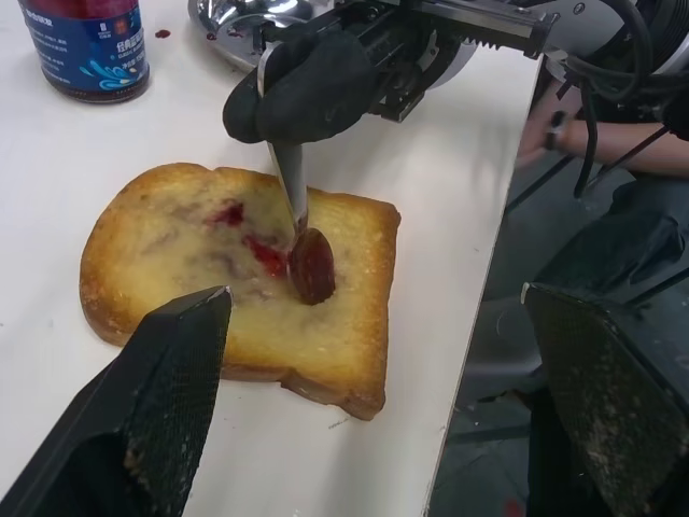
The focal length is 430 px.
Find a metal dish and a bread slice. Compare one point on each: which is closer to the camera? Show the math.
Metal dish: at (228, 24), depth: about 33.0 cm
Bread slice: at (187, 228), depth: about 20.0 cm
Comparison: 20.0 < 33.0
Closer to the camera: bread slice
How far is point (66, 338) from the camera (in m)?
0.17
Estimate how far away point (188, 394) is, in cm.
7.3
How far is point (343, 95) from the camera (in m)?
0.13
